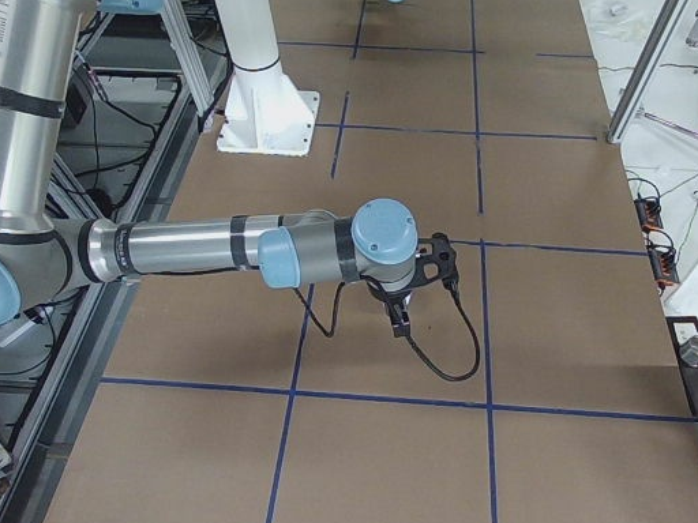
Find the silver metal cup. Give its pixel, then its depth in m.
(695, 347), 1.100 m
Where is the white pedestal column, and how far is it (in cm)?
(263, 112), 137.1 cm
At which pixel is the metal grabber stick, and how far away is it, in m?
(679, 128), 1.630 m
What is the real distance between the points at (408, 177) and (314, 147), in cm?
28.9
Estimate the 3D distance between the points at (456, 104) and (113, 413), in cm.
122.0
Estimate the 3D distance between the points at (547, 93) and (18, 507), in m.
2.200
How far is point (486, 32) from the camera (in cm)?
178.2
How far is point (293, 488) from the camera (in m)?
0.923
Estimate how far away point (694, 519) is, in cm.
89.2
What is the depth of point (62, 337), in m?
1.873
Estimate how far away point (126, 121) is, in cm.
256.1
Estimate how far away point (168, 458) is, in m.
0.952
